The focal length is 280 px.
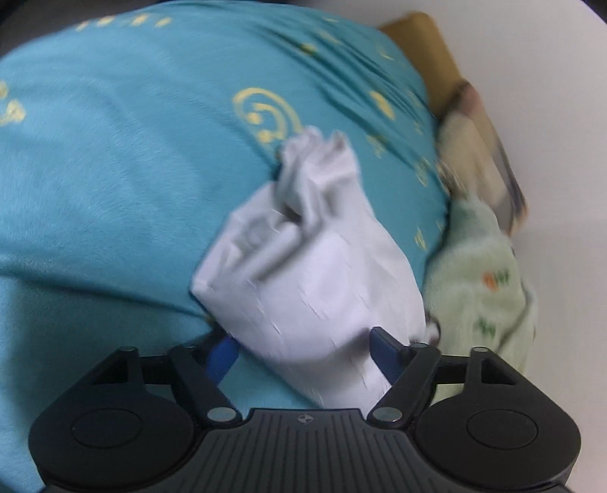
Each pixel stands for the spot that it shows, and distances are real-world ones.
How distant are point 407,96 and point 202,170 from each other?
0.637m

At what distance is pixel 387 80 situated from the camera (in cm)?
49.7

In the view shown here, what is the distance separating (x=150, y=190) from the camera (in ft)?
0.438

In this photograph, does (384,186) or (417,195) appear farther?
(417,195)

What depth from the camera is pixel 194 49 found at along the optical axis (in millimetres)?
163

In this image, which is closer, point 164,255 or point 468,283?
point 164,255

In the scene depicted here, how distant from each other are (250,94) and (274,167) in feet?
0.227

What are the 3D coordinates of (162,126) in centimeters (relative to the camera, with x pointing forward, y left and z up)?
(14.1, 8.7, 8.2)

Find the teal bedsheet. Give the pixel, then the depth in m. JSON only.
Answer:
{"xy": [114, 171], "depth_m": 0.117}

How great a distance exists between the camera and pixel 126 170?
0.123 metres

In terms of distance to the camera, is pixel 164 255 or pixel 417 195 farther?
pixel 417 195

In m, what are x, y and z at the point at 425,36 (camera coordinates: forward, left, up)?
(0.689, -0.417, 0.787)

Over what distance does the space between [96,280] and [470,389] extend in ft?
0.500

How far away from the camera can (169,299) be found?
13.2 cm

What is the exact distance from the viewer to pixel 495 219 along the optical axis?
679mm

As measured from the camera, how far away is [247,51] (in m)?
0.208

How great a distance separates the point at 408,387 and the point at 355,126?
1.126ft

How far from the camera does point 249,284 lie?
0.434 ft
